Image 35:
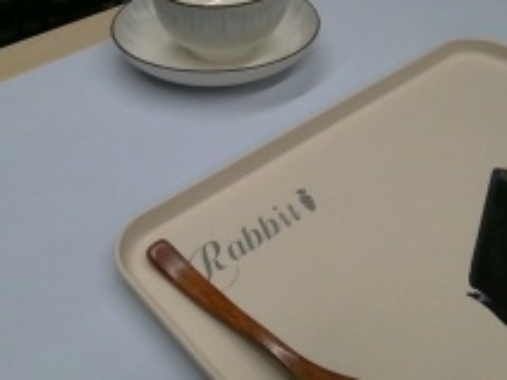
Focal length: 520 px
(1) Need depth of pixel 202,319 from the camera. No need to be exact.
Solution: 27 centimetres
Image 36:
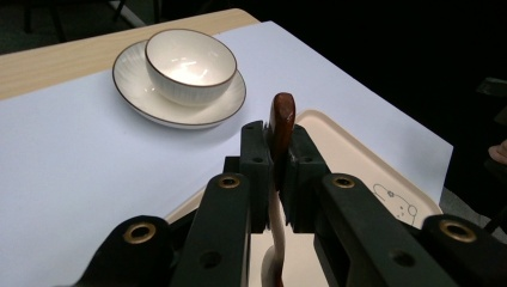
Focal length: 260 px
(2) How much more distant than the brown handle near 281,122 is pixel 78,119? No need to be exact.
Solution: 22 centimetres
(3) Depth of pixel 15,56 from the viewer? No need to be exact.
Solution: 36 centimetres
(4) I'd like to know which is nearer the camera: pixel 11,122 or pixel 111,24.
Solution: Pixel 11,122
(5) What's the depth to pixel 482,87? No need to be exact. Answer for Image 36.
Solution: 40 centimetres
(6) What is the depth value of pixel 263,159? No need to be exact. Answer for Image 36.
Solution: 8 centimetres
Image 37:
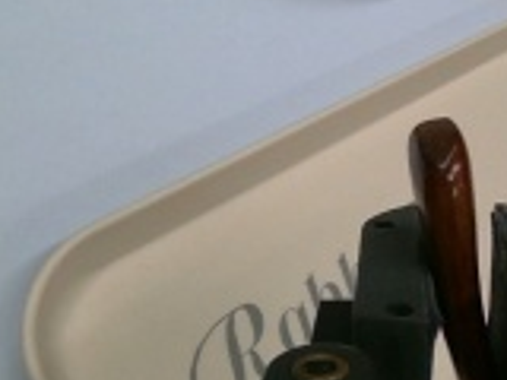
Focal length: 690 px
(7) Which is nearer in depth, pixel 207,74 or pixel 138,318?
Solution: Pixel 138,318
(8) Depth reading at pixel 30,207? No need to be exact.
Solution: 20 centimetres
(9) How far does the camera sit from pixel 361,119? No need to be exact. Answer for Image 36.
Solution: 50 centimetres
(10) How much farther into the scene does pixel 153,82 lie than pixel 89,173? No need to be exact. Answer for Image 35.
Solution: 9 centimetres
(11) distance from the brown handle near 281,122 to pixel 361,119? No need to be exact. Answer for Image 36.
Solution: 46 centimetres
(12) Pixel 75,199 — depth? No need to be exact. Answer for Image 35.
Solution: 33 centimetres
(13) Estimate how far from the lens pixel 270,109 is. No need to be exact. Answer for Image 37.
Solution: 24 centimetres
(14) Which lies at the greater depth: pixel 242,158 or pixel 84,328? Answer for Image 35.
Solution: Pixel 242,158
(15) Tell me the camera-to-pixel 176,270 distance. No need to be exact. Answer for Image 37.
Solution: 20 centimetres
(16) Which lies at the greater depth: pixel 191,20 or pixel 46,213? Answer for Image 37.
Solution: Pixel 191,20
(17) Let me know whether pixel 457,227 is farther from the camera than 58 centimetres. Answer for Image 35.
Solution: No
